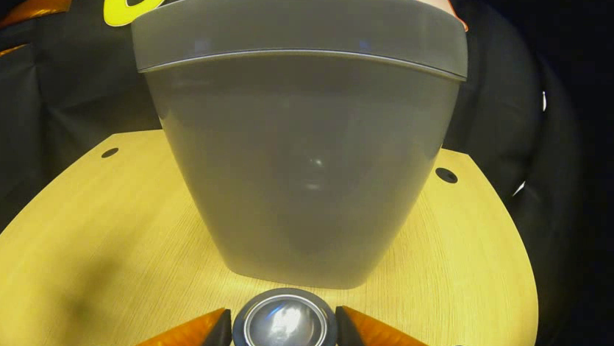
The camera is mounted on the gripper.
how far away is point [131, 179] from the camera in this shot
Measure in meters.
approximately 0.333 meters
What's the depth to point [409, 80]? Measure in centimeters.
approximately 8.3 centimeters
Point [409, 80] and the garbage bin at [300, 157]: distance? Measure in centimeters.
approximately 6.4 centimeters
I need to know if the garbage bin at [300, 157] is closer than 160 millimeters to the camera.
yes
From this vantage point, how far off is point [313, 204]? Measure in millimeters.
approximately 131 millimeters
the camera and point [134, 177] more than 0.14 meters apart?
yes
